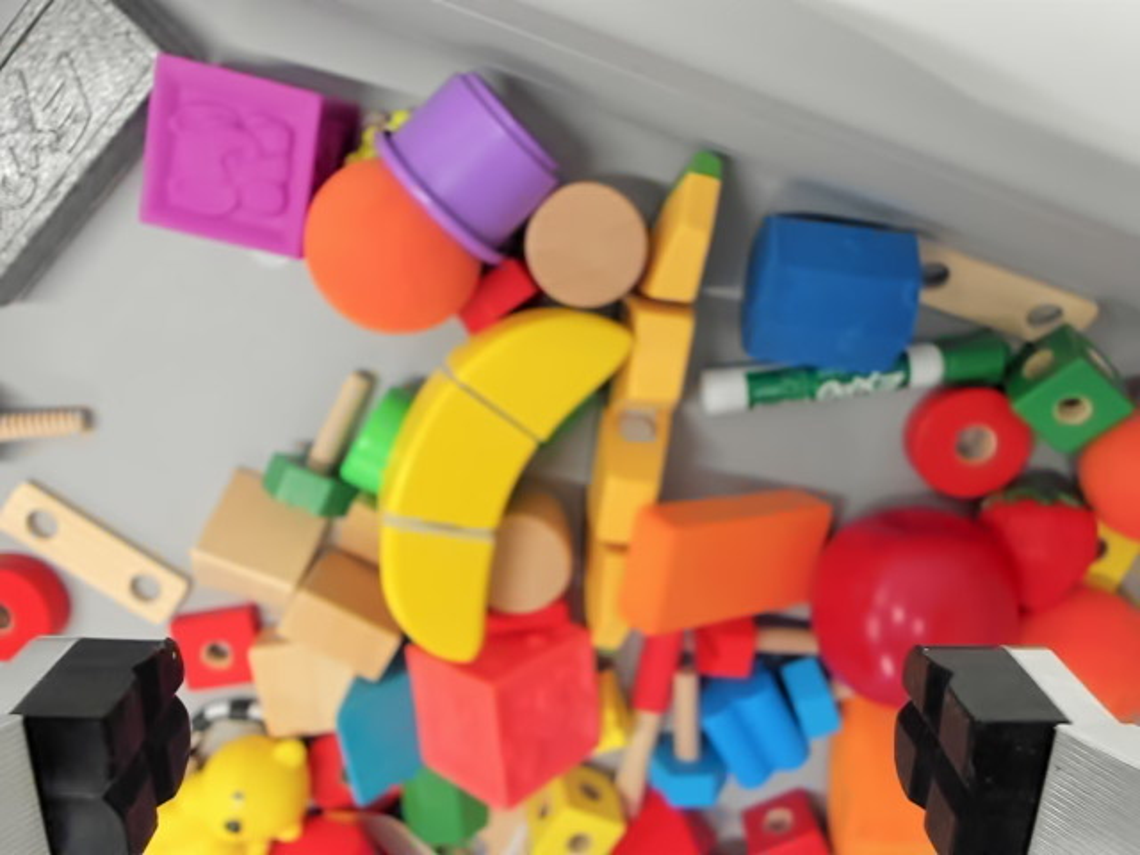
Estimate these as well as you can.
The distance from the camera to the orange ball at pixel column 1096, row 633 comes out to 36.4 cm.
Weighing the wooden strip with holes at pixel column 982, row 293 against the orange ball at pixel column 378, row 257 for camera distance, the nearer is the orange ball.
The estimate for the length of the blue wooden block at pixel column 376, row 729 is 4.7 cm.
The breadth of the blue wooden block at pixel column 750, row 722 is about 3.5 cm.
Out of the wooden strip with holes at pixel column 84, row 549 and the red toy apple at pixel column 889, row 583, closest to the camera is the red toy apple.
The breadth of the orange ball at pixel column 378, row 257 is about 5.8 cm.
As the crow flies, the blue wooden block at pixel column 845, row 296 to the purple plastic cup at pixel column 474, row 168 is 13.5 cm.
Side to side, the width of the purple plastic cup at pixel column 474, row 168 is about 4.9 cm.
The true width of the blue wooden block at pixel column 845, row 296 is 6.0 cm.
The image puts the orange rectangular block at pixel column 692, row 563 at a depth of 33.7 cm.
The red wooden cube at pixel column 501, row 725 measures 7.6 cm across.
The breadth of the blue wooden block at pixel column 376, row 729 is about 3.2 cm.
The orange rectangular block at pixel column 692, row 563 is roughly 4.8 cm across.
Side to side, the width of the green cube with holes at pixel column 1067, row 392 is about 4.4 cm.
